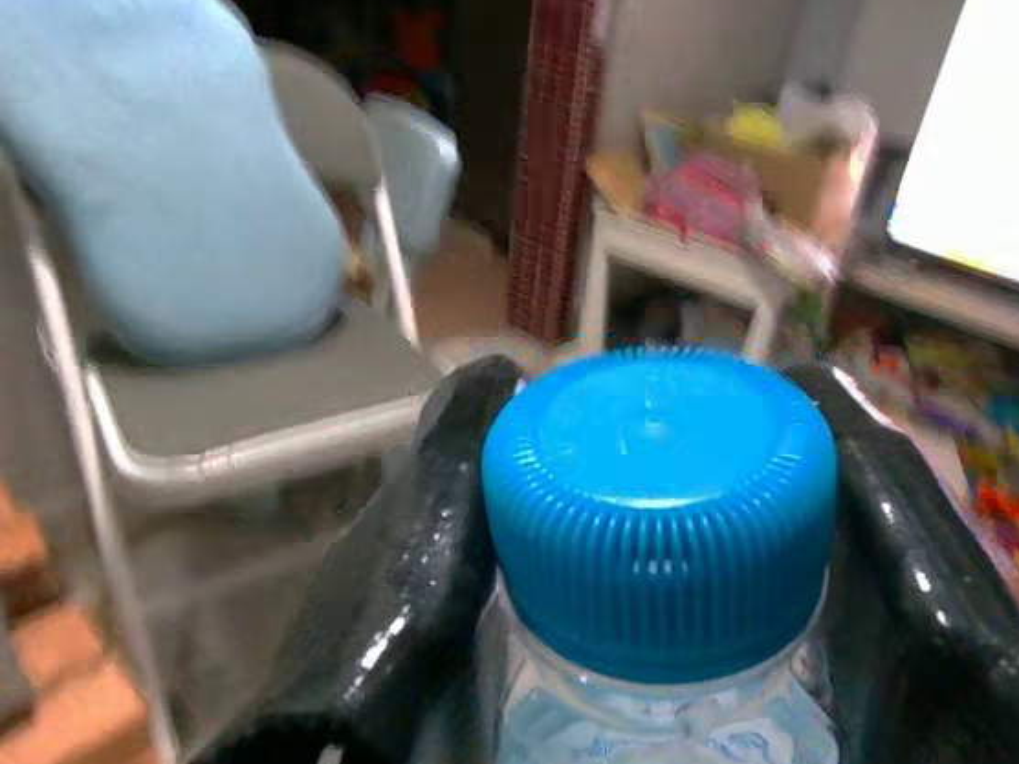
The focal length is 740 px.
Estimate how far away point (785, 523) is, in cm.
6.1
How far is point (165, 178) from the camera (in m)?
0.843
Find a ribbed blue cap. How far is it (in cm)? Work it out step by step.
Location: (662, 477)
Opposite edges: (490, 515), (832, 515)
Apparent span = 832 - 490 = 342 px
Real span ≈ 3.0 cm
Depth = focal length · real span / apparent span = 740 · 3.0 / 342 = 6.5 cm
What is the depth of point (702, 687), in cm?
6.5
